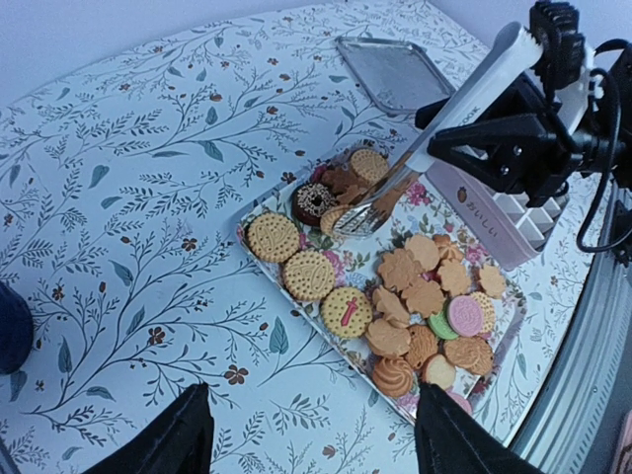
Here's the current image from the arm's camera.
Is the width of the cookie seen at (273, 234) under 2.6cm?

no

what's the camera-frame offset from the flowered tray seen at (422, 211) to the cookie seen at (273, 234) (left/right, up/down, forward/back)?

left: 16.5cm, down: 2.6cm, back: 7.2cm

